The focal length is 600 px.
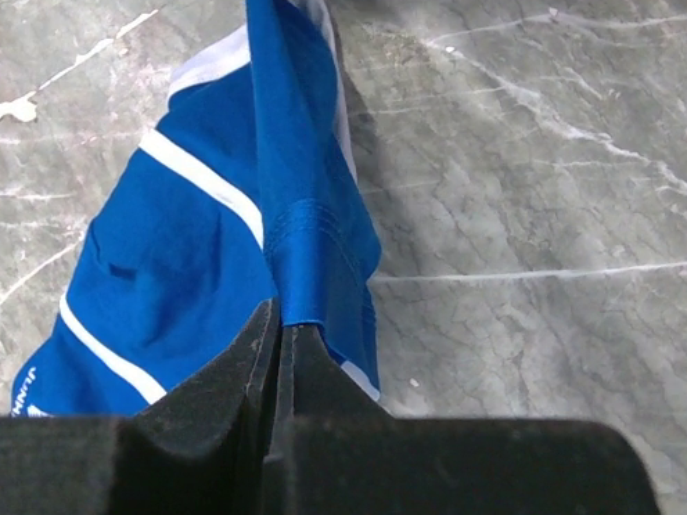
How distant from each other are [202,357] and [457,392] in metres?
0.116

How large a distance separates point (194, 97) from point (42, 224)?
12.7 cm

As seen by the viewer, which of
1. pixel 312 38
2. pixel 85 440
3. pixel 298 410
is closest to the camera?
pixel 85 440

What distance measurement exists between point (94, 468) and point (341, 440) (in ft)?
0.045

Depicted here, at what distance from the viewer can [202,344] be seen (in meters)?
0.265

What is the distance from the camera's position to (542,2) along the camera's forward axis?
24.8 cm

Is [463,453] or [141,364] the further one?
[141,364]

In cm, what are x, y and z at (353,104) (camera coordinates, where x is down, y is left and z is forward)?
(-6.8, -0.4, 26.6)

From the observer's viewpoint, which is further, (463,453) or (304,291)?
(304,291)

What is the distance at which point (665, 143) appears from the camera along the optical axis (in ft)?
0.812

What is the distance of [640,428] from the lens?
266mm

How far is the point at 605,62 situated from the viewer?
0.247m

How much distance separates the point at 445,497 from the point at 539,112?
24.6cm

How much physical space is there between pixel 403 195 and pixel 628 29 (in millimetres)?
111

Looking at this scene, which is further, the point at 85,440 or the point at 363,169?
the point at 363,169

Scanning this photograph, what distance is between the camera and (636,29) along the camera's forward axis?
243 mm

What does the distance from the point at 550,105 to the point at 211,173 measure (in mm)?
142

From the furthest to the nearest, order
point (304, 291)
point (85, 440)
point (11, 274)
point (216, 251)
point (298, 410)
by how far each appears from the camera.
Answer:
point (11, 274), point (216, 251), point (304, 291), point (298, 410), point (85, 440)

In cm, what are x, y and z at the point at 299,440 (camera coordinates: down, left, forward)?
(1.0, 0.2, 3.3)

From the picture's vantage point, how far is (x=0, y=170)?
0.305 m

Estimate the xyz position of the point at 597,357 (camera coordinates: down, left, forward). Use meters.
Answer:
(0.043, -0.108, 0.265)

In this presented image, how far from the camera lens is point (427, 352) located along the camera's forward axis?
10.93 inches

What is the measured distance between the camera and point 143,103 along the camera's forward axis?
285mm
